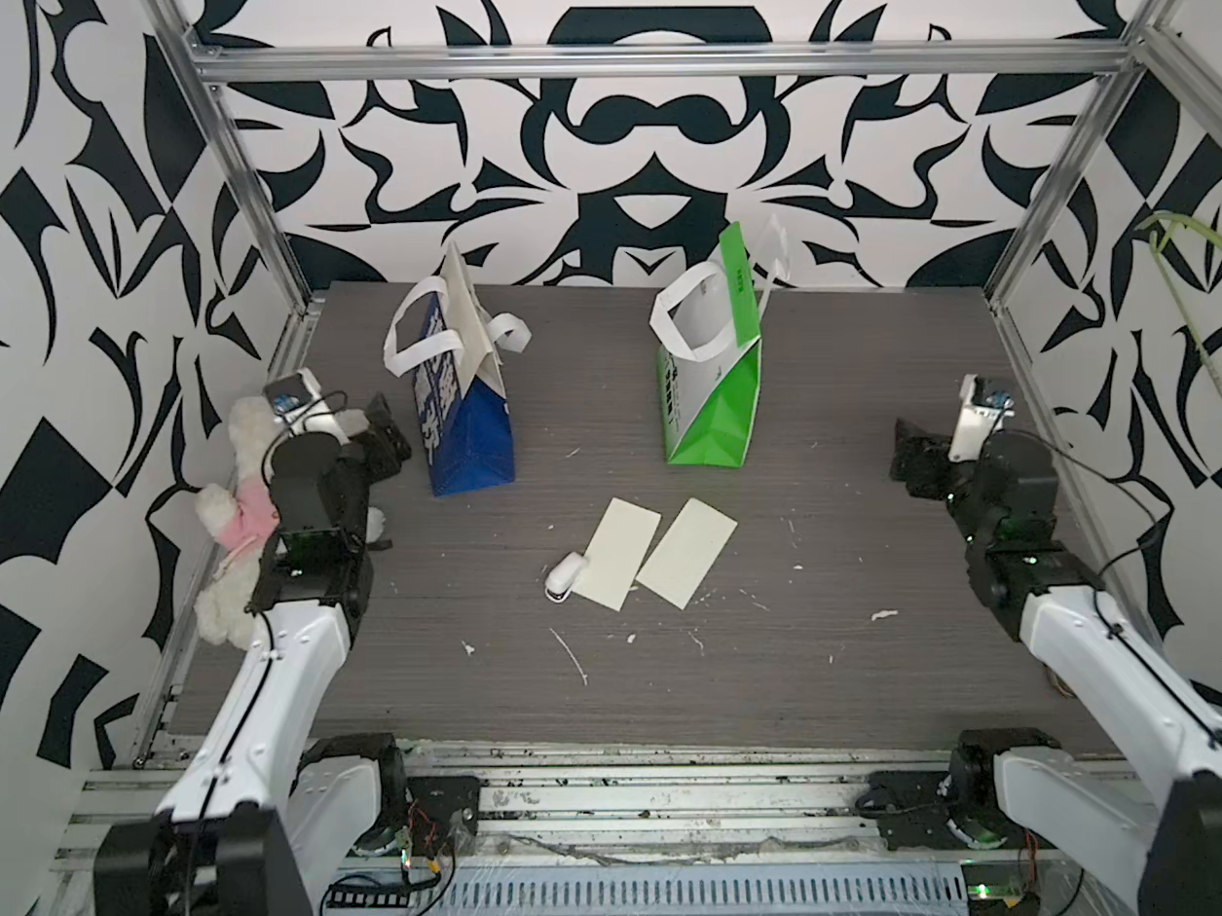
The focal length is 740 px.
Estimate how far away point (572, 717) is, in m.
0.821
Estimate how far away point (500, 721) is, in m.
0.818
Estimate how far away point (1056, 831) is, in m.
0.575
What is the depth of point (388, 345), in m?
0.931
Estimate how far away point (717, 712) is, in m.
0.826
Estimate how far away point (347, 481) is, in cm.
64.0
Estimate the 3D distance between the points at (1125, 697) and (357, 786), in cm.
58.3
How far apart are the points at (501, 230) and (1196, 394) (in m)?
0.943
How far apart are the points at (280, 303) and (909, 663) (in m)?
1.088
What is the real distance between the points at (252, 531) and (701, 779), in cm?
57.2
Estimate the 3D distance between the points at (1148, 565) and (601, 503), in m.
0.704
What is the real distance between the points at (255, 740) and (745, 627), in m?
0.575
